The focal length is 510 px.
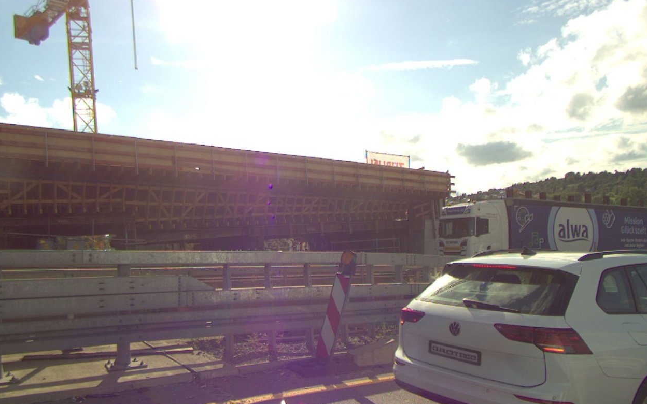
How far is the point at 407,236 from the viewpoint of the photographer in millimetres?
34839

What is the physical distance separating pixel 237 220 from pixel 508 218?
14.2m

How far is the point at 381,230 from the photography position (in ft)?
120

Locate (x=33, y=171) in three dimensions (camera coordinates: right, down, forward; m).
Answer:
(-12.08, -1.25, 20.41)

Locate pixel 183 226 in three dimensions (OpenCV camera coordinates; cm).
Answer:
(-838, 140, 2984)

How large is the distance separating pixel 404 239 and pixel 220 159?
47.8 ft

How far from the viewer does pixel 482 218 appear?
26.1 m

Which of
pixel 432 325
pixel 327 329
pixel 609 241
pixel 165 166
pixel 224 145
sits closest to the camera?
pixel 432 325

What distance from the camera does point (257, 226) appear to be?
27900mm

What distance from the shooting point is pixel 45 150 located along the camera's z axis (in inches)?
766

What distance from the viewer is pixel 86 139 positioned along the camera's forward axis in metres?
20.5

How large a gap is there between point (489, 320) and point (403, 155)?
95.1ft

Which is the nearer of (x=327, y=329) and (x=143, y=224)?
(x=327, y=329)

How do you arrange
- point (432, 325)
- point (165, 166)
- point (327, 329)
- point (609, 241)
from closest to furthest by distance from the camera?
1. point (432, 325)
2. point (327, 329)
3. point (165, 166)
4. point (609, 241)

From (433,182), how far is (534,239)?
290 inches

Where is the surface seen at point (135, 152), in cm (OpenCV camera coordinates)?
(-813, -209, 2164)

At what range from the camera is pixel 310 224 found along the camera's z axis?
30211mm

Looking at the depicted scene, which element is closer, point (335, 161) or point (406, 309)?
point (406, 309)

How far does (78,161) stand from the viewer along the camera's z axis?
67.6ft

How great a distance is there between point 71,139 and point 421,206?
2328 centimetres

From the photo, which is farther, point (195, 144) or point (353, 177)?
point (353, 177)

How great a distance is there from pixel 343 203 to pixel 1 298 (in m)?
29.6

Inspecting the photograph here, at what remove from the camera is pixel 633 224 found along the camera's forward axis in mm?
32705
